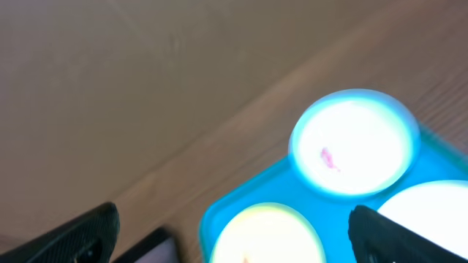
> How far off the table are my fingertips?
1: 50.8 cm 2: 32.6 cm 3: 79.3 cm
2
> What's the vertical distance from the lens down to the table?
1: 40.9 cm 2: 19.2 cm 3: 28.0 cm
1
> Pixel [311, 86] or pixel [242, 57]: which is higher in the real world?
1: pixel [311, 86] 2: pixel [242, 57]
2
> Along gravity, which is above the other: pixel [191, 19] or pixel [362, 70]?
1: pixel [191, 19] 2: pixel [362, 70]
1
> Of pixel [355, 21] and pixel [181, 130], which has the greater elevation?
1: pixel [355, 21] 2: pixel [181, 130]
2
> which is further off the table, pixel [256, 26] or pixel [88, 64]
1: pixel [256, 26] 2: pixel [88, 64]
2
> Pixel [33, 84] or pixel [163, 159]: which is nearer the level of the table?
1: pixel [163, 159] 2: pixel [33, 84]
1
